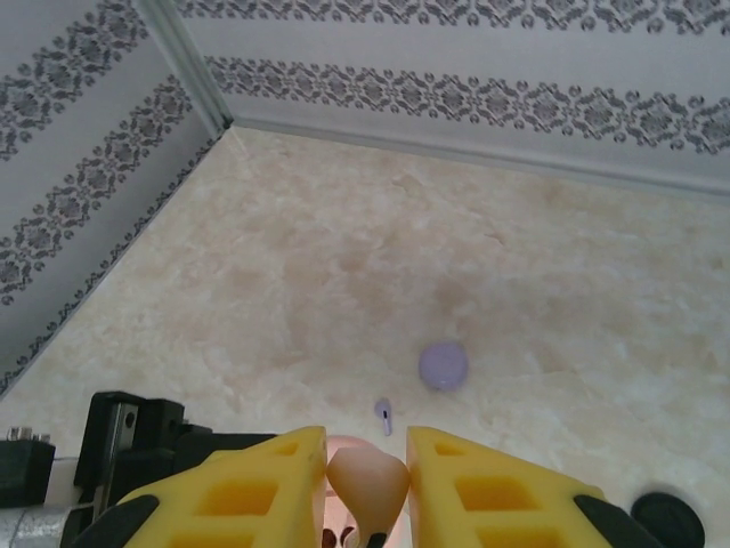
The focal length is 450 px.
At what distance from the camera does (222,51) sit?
0.717 m

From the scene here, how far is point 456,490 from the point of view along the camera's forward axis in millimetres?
67

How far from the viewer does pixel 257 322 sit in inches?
21.74

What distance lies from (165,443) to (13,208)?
0.578 m

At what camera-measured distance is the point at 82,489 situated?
161 mm

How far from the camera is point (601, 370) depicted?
43.3 centimetres

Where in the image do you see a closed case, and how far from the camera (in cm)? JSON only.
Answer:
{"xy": [443, 365], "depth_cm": 45.0}

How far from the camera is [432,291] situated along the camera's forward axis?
1.716ft

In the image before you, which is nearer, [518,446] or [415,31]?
[518,446]

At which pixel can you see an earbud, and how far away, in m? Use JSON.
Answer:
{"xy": [386, 413], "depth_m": 0.447}

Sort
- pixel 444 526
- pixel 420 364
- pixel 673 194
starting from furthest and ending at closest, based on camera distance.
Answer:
pixel 673 194, pixel 420 364, pixel 444 526

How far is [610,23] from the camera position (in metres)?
0.442

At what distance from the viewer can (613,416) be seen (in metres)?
0.409

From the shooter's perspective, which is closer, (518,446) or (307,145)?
(518,446)

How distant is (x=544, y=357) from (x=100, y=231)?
671 millimetres

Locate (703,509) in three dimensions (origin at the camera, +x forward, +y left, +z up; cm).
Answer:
(35.8, -27.2, -18.6)

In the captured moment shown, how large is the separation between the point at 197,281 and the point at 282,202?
16.4 cm

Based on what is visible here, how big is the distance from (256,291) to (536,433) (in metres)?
0.365

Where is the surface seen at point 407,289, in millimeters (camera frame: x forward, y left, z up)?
(532, -50, -12)
